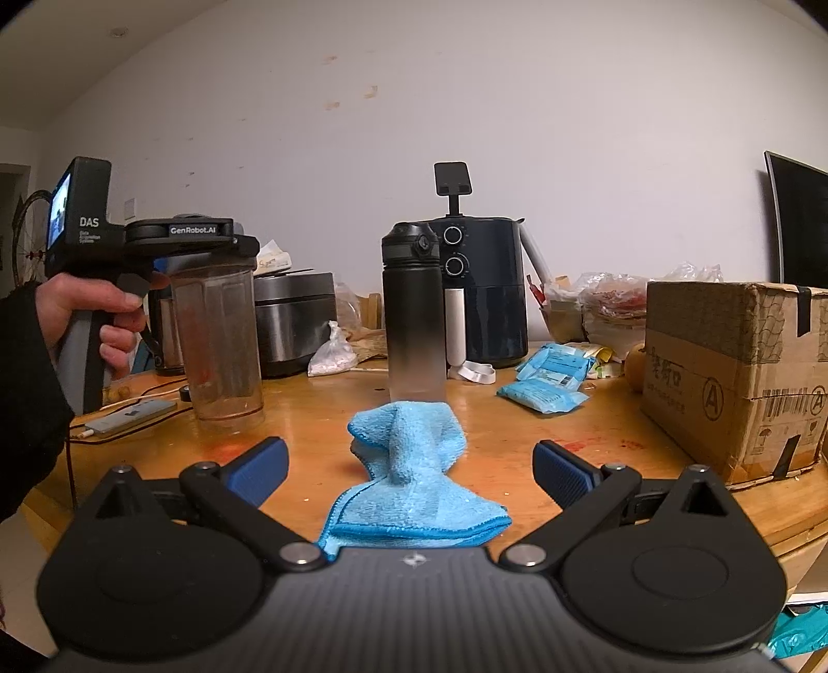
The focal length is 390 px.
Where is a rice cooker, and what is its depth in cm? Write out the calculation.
Pixel: (294, 316)
Opposite edges: (292, 271), (301, 371)
Apparent size = √((301 − 292)² + (371 − 271)²) = 100 px
Real size ≈ 20.3 cm
Distance = focal length × real size / apparent size = 390 × 20.3 / 100 = 79.2 cm
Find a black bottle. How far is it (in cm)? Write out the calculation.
Pixel: (414, 310)
Opposite edges: (384, 314), (444, 310)
Apparent size = √((444 − 384)² + (314 − 310)²) = 60 px
Real size ≈ 7.2 cm
Distance = focal length × real size / apparent size = 390 × 7.2 / 60 = 46.8 cm
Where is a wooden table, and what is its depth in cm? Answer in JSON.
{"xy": [517, 435], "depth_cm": 40.8}
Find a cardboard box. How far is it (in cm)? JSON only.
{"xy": [734, 373], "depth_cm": 22.3}
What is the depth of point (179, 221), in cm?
22.7
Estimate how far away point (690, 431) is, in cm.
29.4
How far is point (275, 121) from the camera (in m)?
1.128
